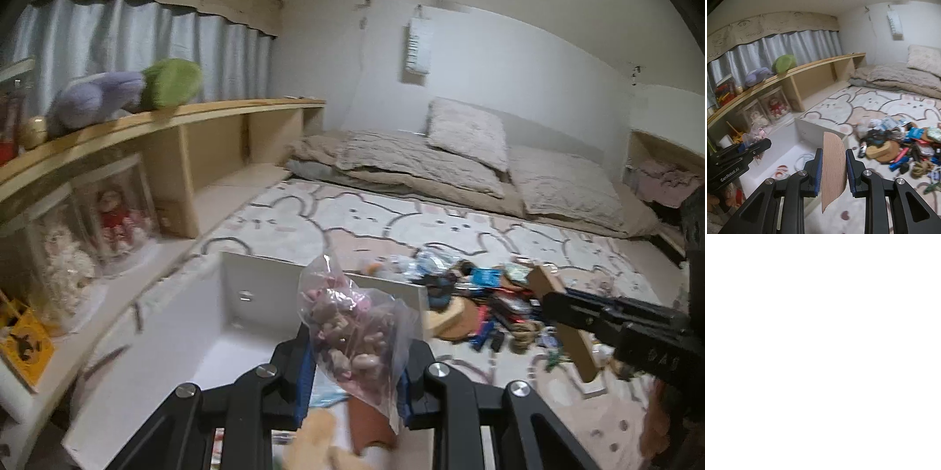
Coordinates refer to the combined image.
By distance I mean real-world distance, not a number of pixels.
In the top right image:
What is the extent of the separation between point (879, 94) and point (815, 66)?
1.653 ft

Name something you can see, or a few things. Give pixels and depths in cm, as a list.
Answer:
- thin wooden board [834,161]: 10.3 cm
- rug [869,108]: 61.9 cm

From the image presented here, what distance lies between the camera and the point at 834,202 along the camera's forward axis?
232 mm

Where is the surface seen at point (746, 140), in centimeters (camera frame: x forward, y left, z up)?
(15.5, 13.7, -3.8)

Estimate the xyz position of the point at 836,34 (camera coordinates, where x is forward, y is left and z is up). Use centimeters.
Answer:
(115.9, -12.7, 107.6)

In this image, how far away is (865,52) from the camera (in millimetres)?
1135

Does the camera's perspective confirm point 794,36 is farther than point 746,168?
Yes

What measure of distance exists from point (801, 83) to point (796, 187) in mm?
963

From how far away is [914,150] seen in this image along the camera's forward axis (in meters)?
0.273

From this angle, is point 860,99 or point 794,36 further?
point 794,36

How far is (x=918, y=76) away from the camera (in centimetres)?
58.9

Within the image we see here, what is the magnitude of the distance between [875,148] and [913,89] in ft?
2.132

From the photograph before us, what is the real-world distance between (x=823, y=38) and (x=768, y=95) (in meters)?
0.932

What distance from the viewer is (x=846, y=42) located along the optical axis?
47.68 inches

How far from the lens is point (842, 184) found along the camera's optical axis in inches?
3.69

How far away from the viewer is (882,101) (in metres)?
0.646

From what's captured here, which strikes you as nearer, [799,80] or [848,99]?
[848,99]

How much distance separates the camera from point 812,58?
3.348 ft
